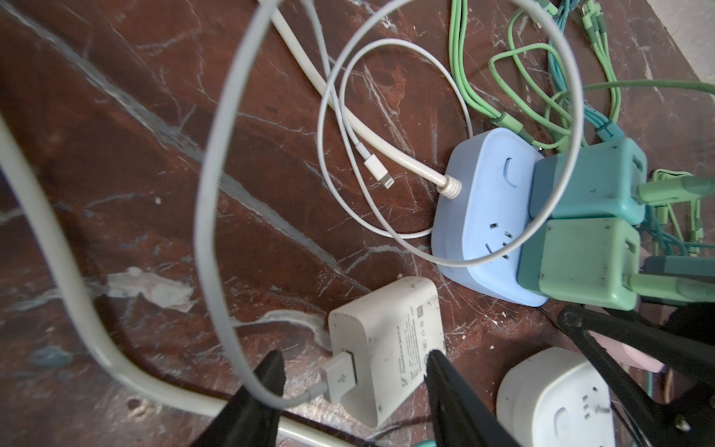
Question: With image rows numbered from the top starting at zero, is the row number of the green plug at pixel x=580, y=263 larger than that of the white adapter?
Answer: No.

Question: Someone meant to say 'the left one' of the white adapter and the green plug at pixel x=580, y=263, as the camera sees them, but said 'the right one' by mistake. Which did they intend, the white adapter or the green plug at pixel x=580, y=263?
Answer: The white adapter.

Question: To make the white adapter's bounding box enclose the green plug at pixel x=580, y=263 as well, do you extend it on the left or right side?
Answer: Right.

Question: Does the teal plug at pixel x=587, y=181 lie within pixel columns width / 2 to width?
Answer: Yes.

